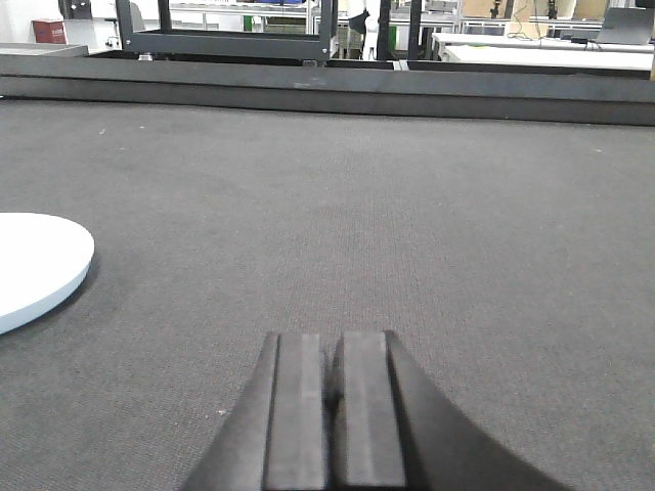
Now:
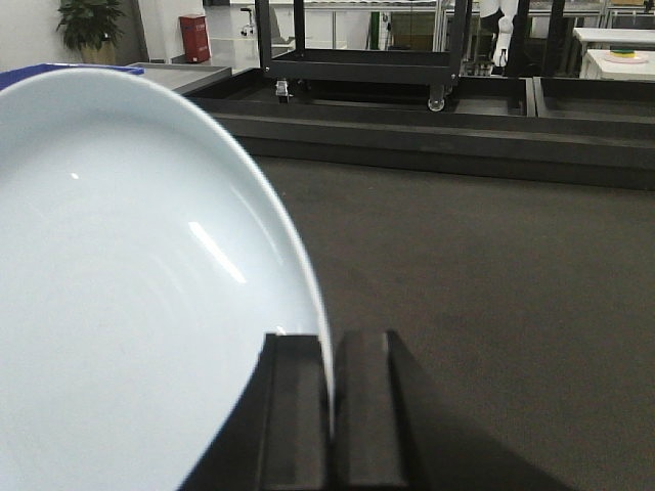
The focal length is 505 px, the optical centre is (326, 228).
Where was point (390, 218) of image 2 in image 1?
[264, 146]
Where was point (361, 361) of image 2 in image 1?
on the gripper
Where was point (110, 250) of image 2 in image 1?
out of view
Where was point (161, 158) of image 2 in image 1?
out of view
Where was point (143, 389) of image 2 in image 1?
out of view
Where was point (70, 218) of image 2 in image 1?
out of view
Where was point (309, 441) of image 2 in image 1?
on the gripper
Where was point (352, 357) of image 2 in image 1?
on the gripper
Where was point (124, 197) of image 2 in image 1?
out of view
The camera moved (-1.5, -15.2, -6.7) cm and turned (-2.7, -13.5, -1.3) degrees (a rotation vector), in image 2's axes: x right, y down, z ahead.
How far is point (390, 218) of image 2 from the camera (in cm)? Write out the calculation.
In image 1: (264, 146)
Lens distortion: small
Without the rotation = (264, 146) rotated by (2.7, 13.5, 1.3) degrees = (386, 121)
Shift in y = 121 − 218 = -97 px
Pixels from centre = 121 − 228 = -107 px
Depth = (focal length × move down − pixels from centre × move ahead) ÷ shift = (505 × (-15.2) − (-107) × (-6.7)) ÷ (-97) = (-7676 − 716.9) ÷ (-97) = -8392.9 ÷ (-97) = 86.5 cm
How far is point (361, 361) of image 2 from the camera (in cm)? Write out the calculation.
In image 1: it moves with the camera, so can't triangulate
Estimated depth ≈ 10.1 cm
